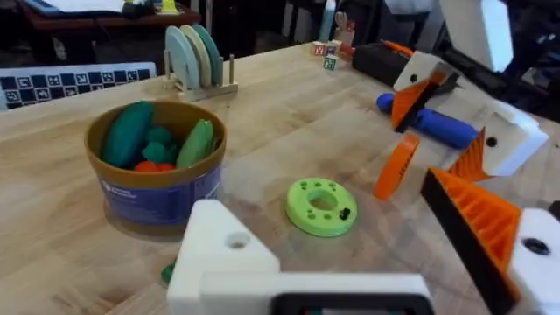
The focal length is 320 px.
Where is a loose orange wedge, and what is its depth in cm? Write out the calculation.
Location: (395, 166)
Opposite edges: (379, 199), (411, 134)
Apparent size = √((411 - 379)² + (199 - 134)²) = 72 px
True size ≈ 9.7 cm
Distance = focal length · true size / apparent size = 320 · 9.7 / 72 = 43.1 cm
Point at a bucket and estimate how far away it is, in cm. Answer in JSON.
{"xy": [157, 189], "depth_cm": 28.4}
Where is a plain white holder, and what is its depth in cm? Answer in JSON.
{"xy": [219, 254], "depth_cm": 10.3}
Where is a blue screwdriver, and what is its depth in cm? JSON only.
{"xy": [434, 122], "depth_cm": 59.2}
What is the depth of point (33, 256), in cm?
30.1
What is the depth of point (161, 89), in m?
0.61
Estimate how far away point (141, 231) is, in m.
0.33
